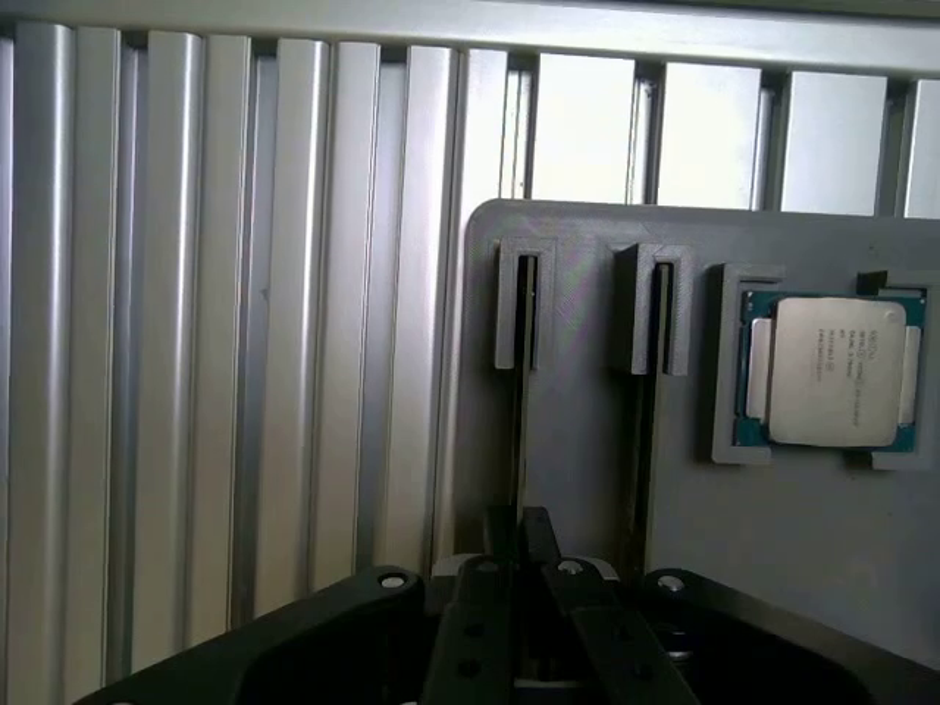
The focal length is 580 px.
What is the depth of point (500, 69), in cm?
17.9
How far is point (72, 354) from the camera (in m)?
0.18
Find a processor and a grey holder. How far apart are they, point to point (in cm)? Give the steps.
Processor: pixel (830, 370), depth ~ 16.2 cm
Grey holder: pixel (588, 441), depth ~ 17.7 cm
Difference across the image ~ 6.9 cm
Depth difference = 17.7 - 16.2 = 1.5 cm
Straight-line distance = sqrt(difference across the image**2 + depth difference**2) = sqrt(6.9**2 + 1.5**2) = 7.1 cm
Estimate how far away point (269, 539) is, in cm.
18.5
